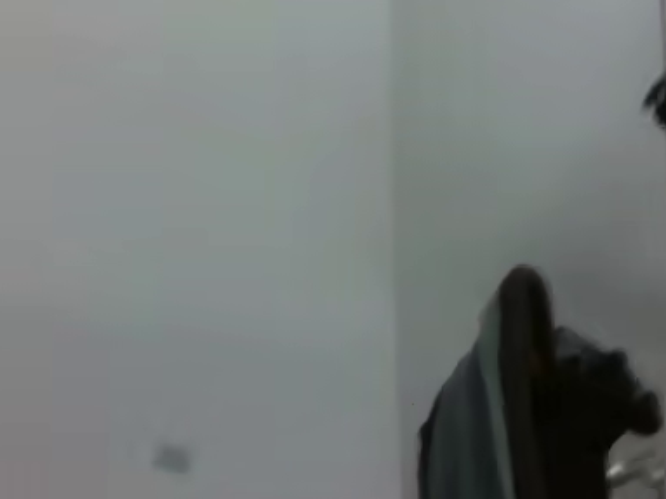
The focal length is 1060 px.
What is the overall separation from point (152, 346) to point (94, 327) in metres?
0.05

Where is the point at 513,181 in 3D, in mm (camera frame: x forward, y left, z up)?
(1464, -246, 93)

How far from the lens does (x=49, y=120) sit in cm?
89.8

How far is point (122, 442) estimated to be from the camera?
0.89 metres

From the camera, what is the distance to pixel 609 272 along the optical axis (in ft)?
4.70

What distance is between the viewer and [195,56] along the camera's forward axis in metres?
0.92

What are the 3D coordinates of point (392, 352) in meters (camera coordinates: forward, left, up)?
(0.927, -0.051, -0.089)

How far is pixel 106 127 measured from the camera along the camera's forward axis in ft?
2.97

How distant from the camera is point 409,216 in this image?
4.802 ft

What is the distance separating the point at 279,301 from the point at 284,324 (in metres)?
0.02

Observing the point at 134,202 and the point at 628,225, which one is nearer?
the point at 134,202

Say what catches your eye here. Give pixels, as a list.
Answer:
- towel (482, 470)

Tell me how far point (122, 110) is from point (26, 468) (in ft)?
1.03

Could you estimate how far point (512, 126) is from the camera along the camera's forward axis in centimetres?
147.8

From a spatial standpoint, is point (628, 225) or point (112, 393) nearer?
point (112, 393)

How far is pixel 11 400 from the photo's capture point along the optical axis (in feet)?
2.87

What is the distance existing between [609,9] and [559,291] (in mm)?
407

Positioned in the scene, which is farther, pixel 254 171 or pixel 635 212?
pixel 635 212
